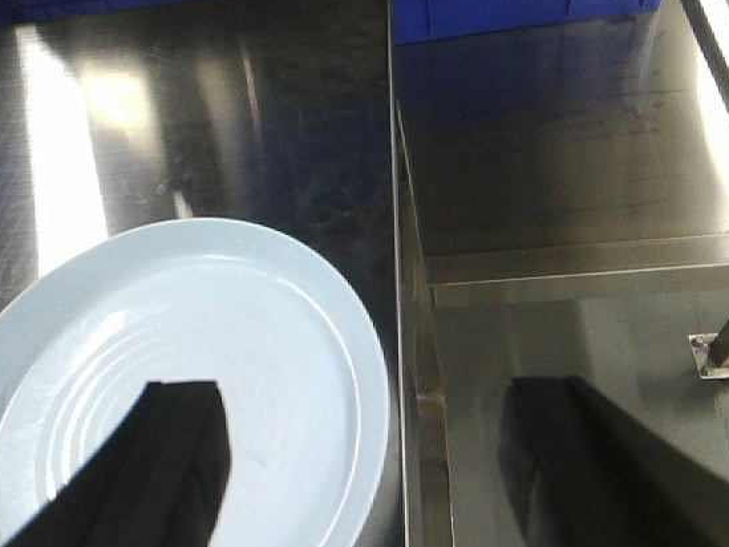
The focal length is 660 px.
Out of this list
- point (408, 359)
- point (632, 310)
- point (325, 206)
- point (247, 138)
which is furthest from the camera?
point (632, 310)

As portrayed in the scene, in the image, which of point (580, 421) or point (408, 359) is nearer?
point (580, 421)

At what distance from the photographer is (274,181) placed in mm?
337

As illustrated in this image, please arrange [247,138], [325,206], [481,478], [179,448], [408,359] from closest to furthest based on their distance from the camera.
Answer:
[179,448]
[408,359]
[325,206]
[247,138]
[481,478]

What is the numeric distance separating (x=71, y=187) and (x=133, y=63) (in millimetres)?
100

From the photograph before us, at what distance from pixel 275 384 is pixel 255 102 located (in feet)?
0.570

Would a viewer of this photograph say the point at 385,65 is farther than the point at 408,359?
Yes

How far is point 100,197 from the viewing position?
350 millimetres

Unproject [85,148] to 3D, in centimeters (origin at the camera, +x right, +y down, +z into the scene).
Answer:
(-15.8, -7.1, 37.4)

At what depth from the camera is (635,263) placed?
0.731 m

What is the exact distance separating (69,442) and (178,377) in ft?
0.166

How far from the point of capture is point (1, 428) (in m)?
0.283

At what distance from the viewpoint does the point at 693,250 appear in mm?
730

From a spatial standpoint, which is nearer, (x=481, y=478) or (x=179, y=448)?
(x=179, y=448)

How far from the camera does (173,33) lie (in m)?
0.418

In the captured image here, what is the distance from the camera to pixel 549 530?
8.9 cm

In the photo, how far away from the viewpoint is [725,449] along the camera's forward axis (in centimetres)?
100.4

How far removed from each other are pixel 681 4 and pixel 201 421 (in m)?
1.063

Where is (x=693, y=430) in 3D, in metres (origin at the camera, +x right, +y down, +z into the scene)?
(0.493, 0.235, 1.026)

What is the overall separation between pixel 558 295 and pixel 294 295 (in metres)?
0.532

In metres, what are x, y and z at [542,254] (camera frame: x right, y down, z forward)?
(0.202, -0.022, 0.760)

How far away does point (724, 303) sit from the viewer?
112.4cm

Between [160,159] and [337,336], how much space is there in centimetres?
15.6
